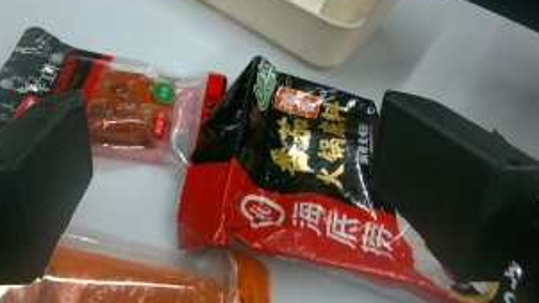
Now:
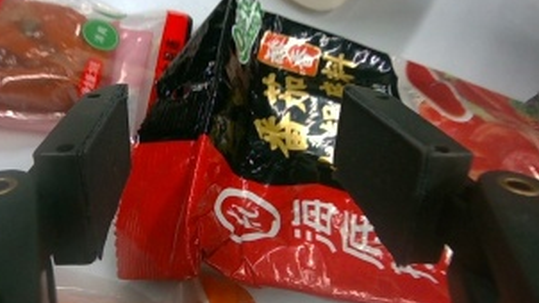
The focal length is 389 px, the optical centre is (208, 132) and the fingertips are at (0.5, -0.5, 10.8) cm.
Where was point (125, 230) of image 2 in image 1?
[183, 219]
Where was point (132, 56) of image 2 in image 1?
[185, 106]
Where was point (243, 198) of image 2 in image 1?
[260, 201]
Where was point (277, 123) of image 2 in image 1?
[286, 152]
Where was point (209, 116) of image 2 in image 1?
[237, 147]
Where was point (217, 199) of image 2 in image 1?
[243, 201]
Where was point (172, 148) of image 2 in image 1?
[213, 168]
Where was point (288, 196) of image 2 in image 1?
[291, 200]
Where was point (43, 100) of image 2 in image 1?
[129, 137]
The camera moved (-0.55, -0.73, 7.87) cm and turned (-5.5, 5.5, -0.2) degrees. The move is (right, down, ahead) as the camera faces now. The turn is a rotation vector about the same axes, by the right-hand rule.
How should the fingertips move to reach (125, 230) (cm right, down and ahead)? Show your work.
In image 1: (183, 219)
Lens distortion: small
Without the rotation = (183, 219) rotated by (5.5, -5.5, 0.2) degrees = (146, 181)
Disparity in y = 181 - 230 = -49 px
Pixels from centre = 181 - 132 = 49 px
Depth = (focal length × move down - pixels from centre × move ahead) / disparity = (389 × (-0.73) - 49 × 7.87) / (-49) = (-283.97 - 385.63) / (-49) = -669.6 / (-49) = 13.7 cm
Right of the camera = (x - centre x) × depth / focal length = (125 - 208) × 13.7 / 389 = -2.9 cm
Down from the camera = (y - centre y) × depth / focal length = (230 - 132) × 13.7 / 389 = 3.5 cm
From the fingertips = (right, down, depth) - fingertips = (-2.9, 3.5, 13.7) - (0.5, -0.5, 10.8) = (-3.4, 4.0, 2.9) cm
Between the fingers? no
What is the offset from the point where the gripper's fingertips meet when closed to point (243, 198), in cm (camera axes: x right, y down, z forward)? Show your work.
In image 1: (260, 201)
Lens distortion: small
Without the rotation = (260, 201) rotated by (5.5, -5.5, 0.2) degrees = (222, 163)
Disparity in y = 163 - 198 = -35 px
Pixels from centre = 163 - 132 = 31 px
Depth = (focal length × move down - pixels from centre × move ahead) / disparity = (389 × (-0.73) - 31 × 7.87) / (-35) = (-283.97 - 243.97) / (-35) = -527.94 / (-35) = 15.1 cm
Right of the camera = (x - centre x) × depth / focal length = (243 - 208) × 15.1 / 389 = 1.4 cm
Down from the camera = (y - centre y) × depth / focal length = (198 - 132) × 15.1 / 389 = 2.6 cm
From the fingertips = (right, down, depth) - fingertips = (1.4, 2.6, 15.1) - (0.5, -0.5, 10.8) = (0.9, 3.1, 4.3) cm
Between the fingers? no
